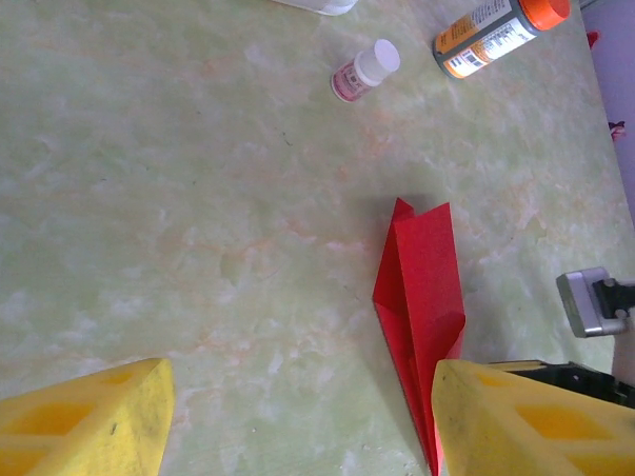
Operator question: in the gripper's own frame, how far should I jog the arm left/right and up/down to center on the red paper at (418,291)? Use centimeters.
8.4 centimeters right, 11.8 centimeters down.
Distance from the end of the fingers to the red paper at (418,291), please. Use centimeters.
22.6 centimeters.
